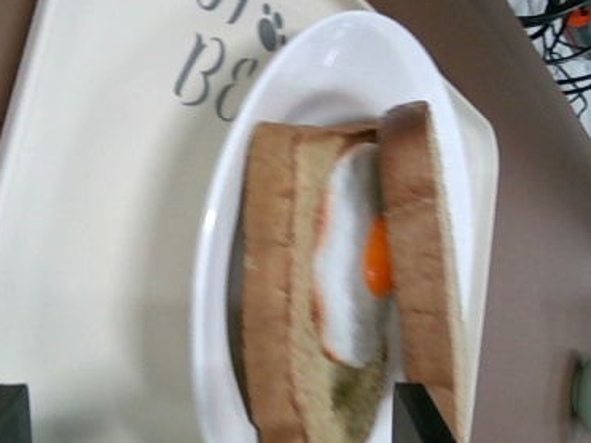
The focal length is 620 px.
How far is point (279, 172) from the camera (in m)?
0.21
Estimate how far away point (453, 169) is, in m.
0.36
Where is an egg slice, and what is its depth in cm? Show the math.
Location: (351, 295)
Edges: (352, 147), (352, 365)
Apparent span = 365 - 147 = 218 px
True span: about 8.4 cm
Distance = focal length * true span / apparent span = 620 * 8.4 / 218 = 23.9 cm
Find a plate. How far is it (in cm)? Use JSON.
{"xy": [354, 64], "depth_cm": 27.0}
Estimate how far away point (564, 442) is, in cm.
69.6
